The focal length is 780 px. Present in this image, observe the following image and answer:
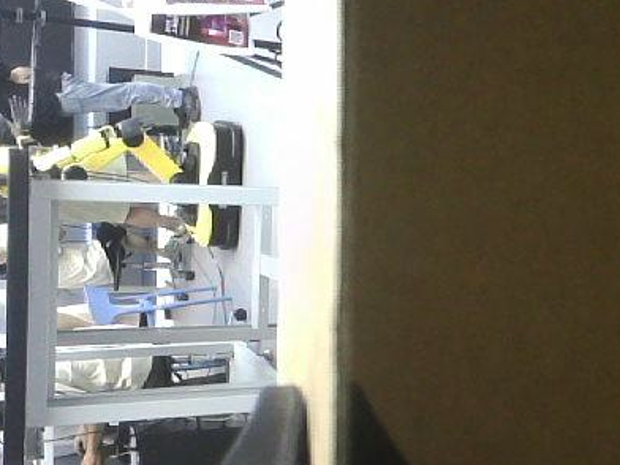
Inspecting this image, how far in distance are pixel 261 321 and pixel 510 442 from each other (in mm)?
2855

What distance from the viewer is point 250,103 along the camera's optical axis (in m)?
3.47

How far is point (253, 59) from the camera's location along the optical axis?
2540mm

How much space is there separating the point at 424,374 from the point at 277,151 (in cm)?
303.6

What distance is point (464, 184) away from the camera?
9.6 centimetres

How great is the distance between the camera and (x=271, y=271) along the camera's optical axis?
9.122 ft

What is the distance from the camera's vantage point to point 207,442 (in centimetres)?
271.4

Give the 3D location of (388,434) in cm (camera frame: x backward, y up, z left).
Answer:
(-9.6, -2.5, -1.0)

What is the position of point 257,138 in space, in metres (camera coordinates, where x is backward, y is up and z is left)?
(-3.367, 0.407, 0.229)

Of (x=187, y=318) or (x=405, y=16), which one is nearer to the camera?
(x=405, y=16)

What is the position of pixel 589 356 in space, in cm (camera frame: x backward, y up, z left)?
(-10.2, -1.6, -3.6)

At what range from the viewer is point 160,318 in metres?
3.85

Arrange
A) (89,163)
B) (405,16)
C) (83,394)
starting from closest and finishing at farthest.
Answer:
1. (405,16)
2. (83,394)
3. (89,163)

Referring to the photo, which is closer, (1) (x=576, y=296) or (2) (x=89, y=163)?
(1) (x=576, y=296)

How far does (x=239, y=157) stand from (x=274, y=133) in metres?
0.52

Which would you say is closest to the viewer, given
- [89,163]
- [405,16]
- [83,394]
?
[405,16]

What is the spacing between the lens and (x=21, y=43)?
3.66m

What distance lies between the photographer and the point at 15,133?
3.64 m

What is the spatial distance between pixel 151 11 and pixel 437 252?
2.29 m

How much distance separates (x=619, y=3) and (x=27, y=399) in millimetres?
1834

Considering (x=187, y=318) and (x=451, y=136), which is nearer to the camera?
(x=451, y=136)

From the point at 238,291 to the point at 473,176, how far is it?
348.8 cm

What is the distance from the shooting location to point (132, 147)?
362.4 centimetres
